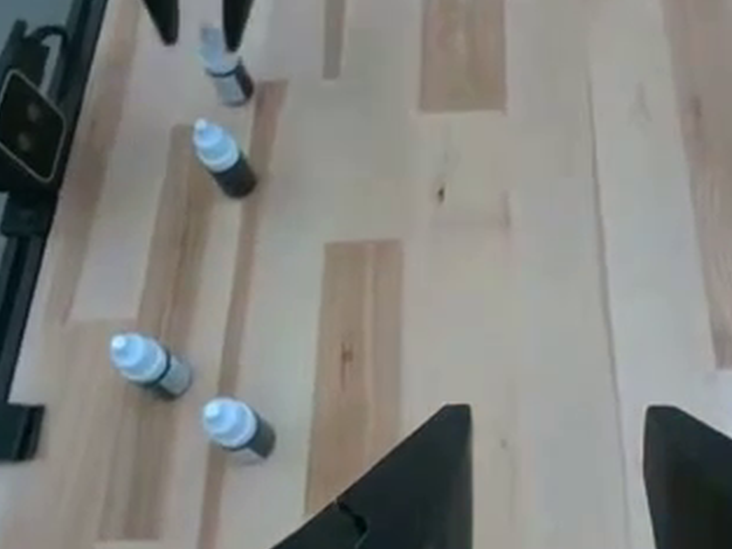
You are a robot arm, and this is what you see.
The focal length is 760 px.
the spot at <592, 538> camera range ... 29.1 centimeters
the spot at <260, 381> depth estimate ... 35.1 centimeters
farther from camera (the spot at <195, 202> vs the spot at <597, 419>) ... the spot at <195, 202>
measured depth of the spot at <450, 344> ... 34.1 centimeters
camera range to the spot at <726, 218> ... 34.0 centimeters
the spot at <503, 22> depth value ... 41.8 centimeters
